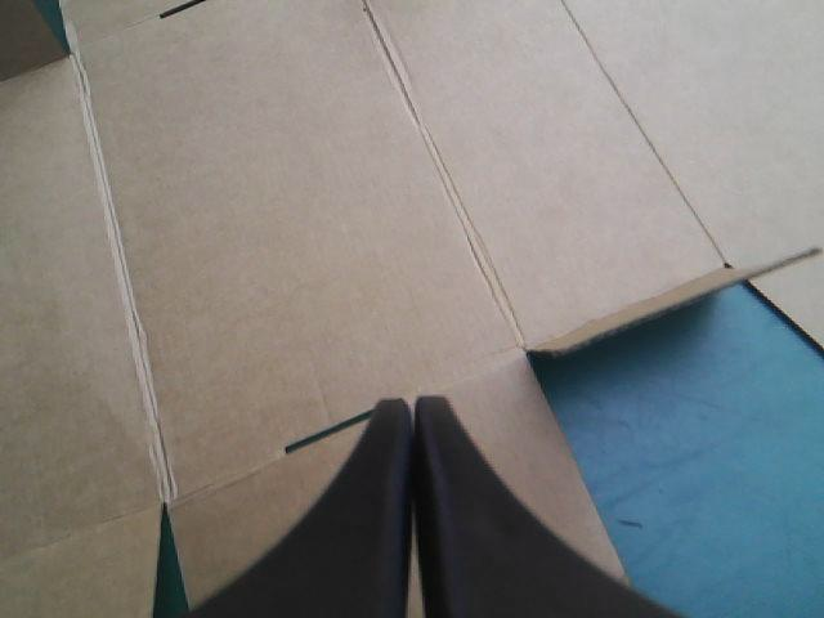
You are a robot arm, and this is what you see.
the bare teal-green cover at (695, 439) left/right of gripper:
Right
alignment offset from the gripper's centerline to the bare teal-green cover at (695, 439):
0.123 m right and 0.090 m down
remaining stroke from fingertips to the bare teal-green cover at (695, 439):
0.130 m
